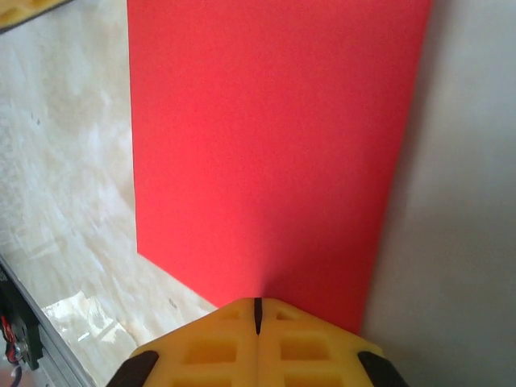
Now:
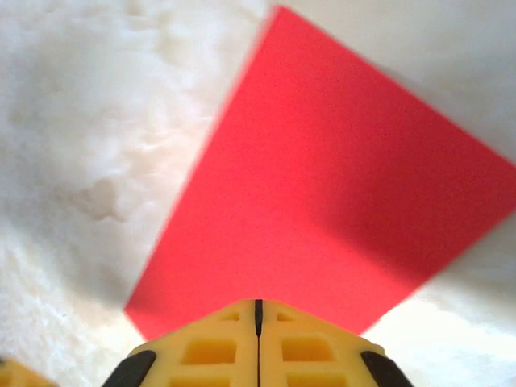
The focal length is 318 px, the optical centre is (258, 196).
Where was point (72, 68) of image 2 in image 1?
out of view
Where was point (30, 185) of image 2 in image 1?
out of view
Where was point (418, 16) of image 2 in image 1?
out of view
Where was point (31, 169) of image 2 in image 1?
out of view
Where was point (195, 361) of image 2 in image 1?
on the gripper
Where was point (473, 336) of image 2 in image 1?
out of view
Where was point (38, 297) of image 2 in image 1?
[12, 101]
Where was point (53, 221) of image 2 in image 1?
out of view
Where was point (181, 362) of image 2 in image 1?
on the gripper
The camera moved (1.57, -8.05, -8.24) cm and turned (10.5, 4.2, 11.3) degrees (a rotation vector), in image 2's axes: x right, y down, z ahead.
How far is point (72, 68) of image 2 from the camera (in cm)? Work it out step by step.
Same point in image 1: out of view, so can't triangulate
Estimated depth ≈ 18.6 cm
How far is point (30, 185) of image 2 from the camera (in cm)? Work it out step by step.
Same point in image 1: out of view, so can't triangulate
Estimated depth ≈ 24.6 cm
